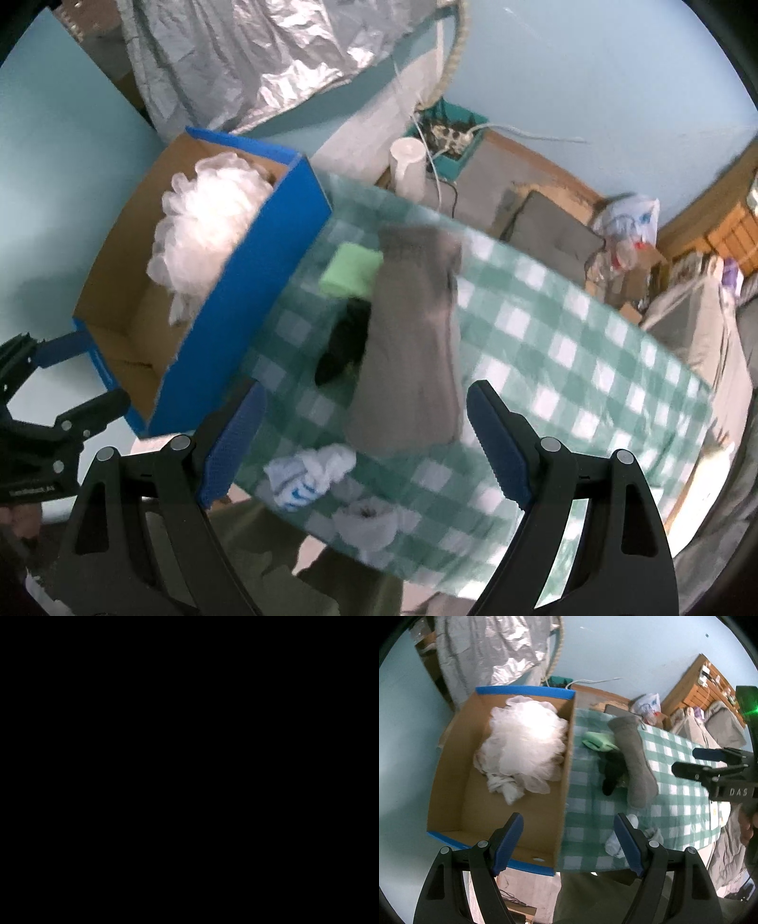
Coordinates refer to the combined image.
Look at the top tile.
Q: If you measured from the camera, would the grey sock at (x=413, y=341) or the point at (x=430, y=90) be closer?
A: The grey sock at (x=413, y=341)
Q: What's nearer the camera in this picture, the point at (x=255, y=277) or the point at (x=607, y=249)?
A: The point at (x=255, y=277)
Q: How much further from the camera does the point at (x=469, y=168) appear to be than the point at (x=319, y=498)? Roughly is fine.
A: 33 inches
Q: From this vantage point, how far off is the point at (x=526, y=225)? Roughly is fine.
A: 30 inches
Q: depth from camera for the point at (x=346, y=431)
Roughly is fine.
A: 10 inches
